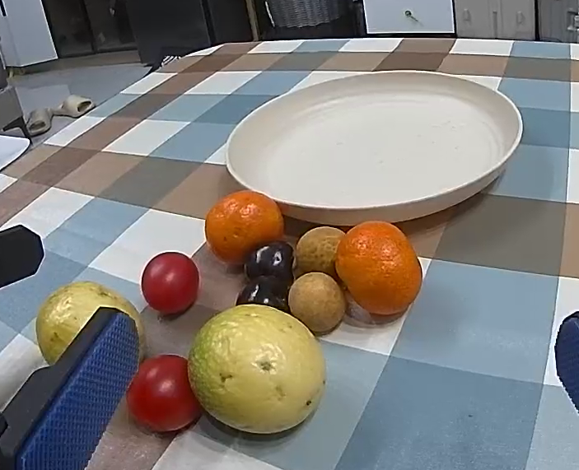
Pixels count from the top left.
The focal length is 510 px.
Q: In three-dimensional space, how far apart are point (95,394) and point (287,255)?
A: ~16.7 cm
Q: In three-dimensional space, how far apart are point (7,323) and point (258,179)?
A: ~19.4 cm
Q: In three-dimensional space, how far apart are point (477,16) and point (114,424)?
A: ~186.6 cm
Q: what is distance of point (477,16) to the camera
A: ~165.5 cm
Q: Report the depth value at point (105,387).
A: ~9.8 cm
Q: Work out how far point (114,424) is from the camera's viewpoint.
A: ~20.7 cm
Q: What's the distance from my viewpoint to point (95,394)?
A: ~9.4 cm
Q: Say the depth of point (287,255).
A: ~25.5 cm
